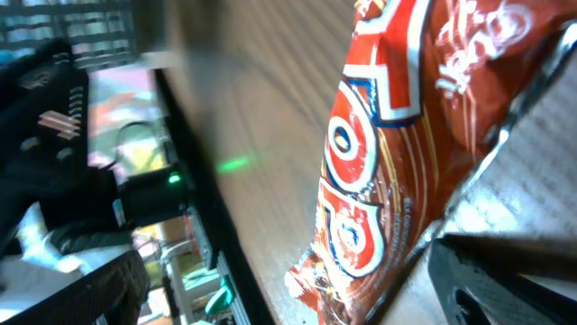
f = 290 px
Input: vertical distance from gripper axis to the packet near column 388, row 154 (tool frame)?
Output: up by 3.9 cm
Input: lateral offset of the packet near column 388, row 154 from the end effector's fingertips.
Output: right by 2.8 cm
